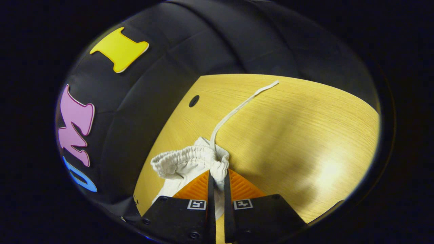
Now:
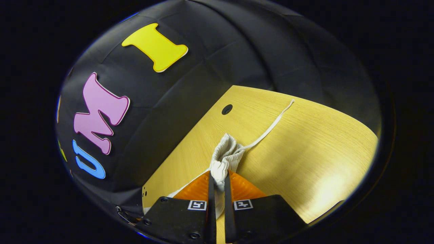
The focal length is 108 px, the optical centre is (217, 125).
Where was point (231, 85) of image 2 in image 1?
[199, 76]
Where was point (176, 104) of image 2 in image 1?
[141, 103]
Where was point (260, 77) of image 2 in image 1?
[229, 64]
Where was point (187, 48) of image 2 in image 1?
[148, 44]
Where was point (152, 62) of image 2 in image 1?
[113, 64]
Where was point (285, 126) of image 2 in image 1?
[259, 109]
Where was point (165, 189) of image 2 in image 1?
[149, 196]
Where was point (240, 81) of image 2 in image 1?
[207, 70]
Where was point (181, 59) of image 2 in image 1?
[142, 56]
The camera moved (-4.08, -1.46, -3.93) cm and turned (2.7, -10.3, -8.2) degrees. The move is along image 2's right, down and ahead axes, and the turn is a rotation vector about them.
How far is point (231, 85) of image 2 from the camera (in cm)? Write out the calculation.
Same point in image 1: (199, 76)
Lens distortion: too large to triangulate
Depth ≈ 52.7 cm
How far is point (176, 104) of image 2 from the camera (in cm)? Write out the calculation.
Same point in image 1: (141, 103)
Lens distortion: too large to triangulate
Depth ≈ 43.0 cm
